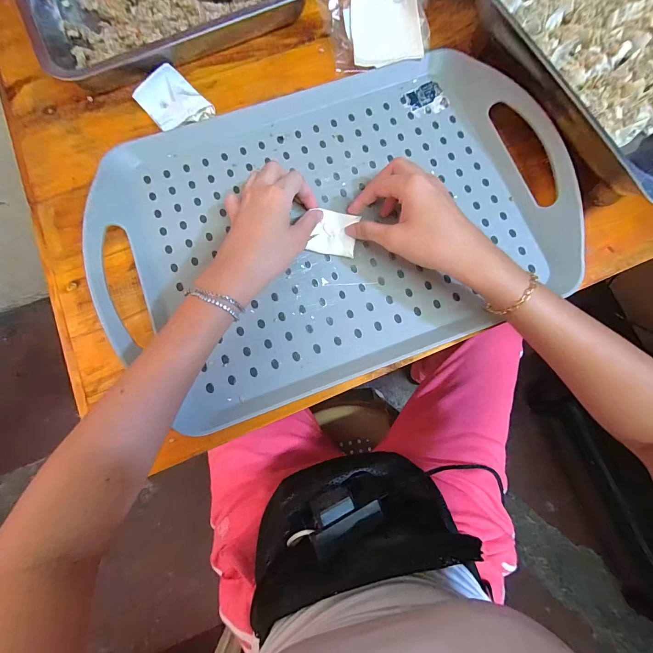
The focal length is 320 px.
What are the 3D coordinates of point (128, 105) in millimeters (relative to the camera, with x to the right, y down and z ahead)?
(-223, -249, 366)

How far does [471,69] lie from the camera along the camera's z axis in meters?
0.35

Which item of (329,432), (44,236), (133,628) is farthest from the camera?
(133,628)

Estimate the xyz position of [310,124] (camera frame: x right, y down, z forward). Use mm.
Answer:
(-18, -222, 357)

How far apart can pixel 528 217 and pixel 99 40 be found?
512 millimetres

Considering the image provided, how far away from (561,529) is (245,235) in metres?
1.25

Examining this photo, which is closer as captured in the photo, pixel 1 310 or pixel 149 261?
pixel 149 261

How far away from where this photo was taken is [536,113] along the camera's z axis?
31.9 cm

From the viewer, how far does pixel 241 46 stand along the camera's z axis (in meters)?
0.39

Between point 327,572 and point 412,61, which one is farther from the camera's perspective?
point 412,61

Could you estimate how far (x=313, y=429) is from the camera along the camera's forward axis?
20.69 inches

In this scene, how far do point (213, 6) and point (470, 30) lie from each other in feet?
0.98

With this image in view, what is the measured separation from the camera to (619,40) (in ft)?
1.09

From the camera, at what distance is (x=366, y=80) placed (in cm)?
36.3

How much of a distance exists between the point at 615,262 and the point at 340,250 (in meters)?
0.29

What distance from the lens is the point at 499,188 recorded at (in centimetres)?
34.2

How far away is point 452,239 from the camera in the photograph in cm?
25.6

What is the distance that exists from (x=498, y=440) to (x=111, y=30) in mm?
714

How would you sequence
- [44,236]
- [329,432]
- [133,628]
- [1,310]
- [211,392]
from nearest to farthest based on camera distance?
[211,392], [44,236], [329,432], [133,628], [1,310]

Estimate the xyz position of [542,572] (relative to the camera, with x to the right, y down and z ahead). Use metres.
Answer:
(0.616, 0.702, 0.927)

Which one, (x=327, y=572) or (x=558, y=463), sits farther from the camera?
(x=558, y=463)

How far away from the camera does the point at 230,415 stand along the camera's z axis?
0.29 metres

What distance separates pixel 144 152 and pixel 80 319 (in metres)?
0.18
